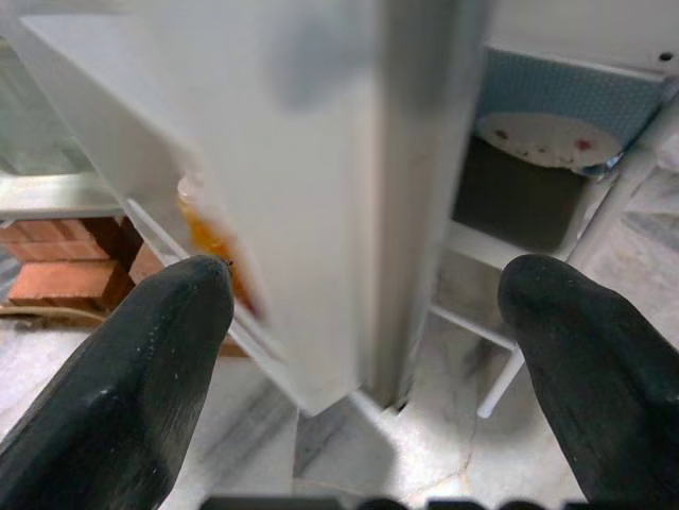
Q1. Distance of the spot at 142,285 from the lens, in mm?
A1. 79

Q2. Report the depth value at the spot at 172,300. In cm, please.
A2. 7.3

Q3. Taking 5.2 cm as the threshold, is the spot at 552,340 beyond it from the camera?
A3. yep

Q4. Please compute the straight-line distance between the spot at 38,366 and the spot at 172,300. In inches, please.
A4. 41.5

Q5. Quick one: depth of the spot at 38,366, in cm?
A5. 90.3

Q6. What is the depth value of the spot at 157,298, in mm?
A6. 72

